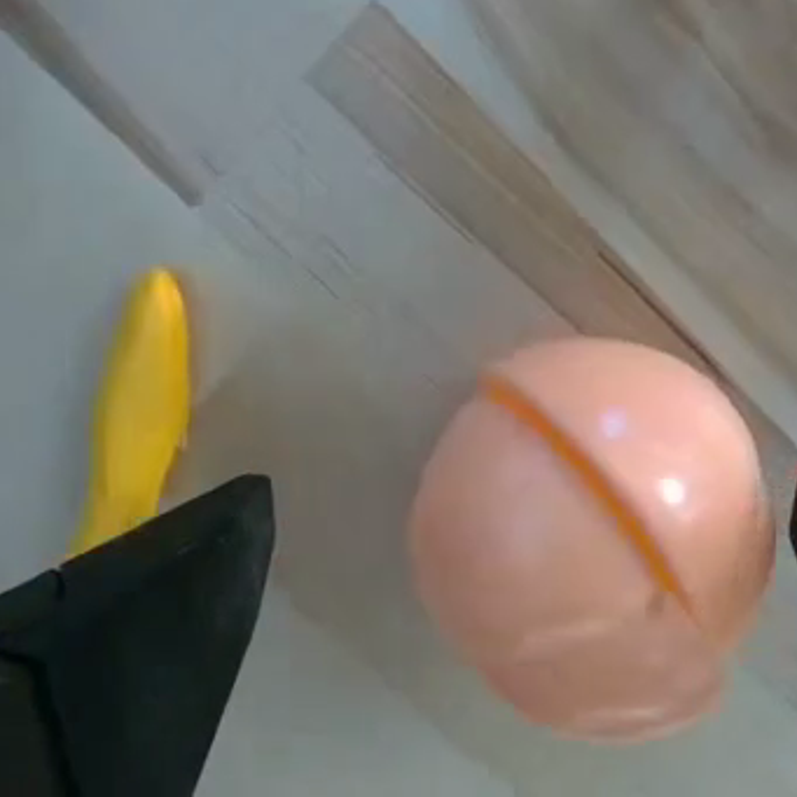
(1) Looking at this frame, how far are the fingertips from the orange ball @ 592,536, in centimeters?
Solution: roughly 2 cm
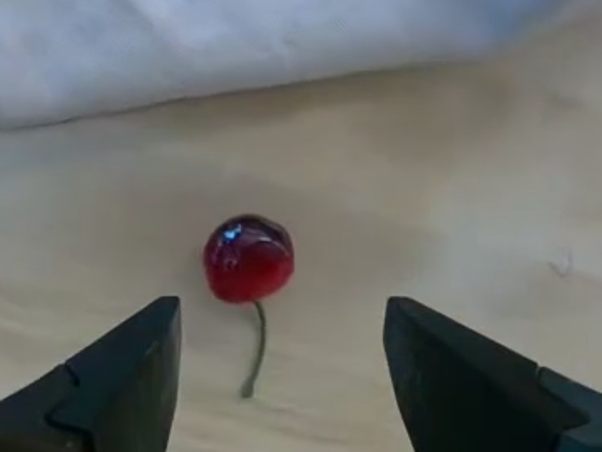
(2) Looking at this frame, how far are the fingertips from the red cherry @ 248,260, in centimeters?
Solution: roughly 3 cm
